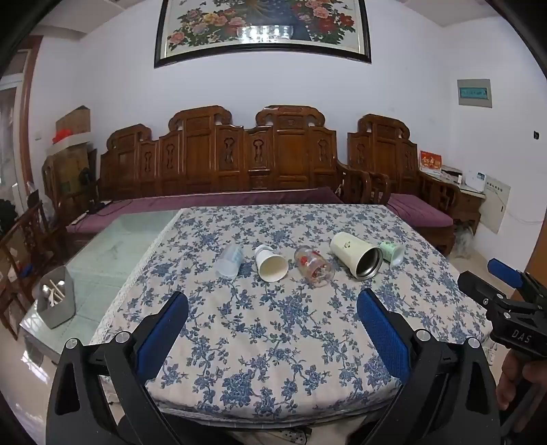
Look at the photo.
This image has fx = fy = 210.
Work out how far the surface at [291, 103] is from the camera's viewpoint. (in m) Answer in JSON. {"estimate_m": 1.40}
Estimate depth: the surface at [318, 89]. (in m) Answer in JSON. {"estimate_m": 1.35}
Tell me how far into the scene the surface at [197, 294] sits, measured from the camera. (in m) Answer in JSON. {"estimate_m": 0.45}
If I'm looking through this camera, how far away is the surface at [378, 212], in m? Answer in JSON. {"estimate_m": 0.88}
depth from camera for the surface at [109, 119]
(in m) Answer in JSON. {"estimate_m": 1.31}
Say whether the surface at [189, 385] is located less than 0.5 metres from the camera that shot this. Answer in JSON. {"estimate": true}
